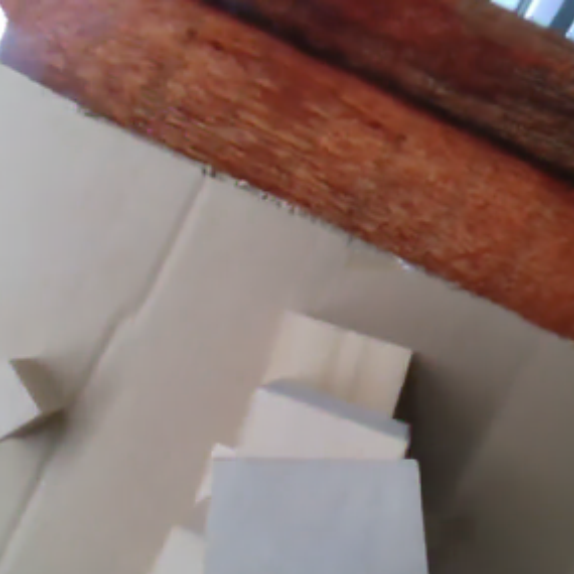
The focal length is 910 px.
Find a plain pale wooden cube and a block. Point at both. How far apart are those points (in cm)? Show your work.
Plain pale wooden cube: at (9, 395), depth ≈ 43.0 cm
Block: at (349, 363), depth ≈ 38.9 cm
Gap across the image ≈ 16.0 cm
Depth gap = 43.0 − 38.9 = 4.1 cm
Total distance = √(gap across the image² + depth gap²) = √(16.0² + 4.1²) = 16.5 cm
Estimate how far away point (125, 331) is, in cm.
45.8
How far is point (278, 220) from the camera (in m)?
0.454
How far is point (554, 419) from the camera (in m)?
0.443
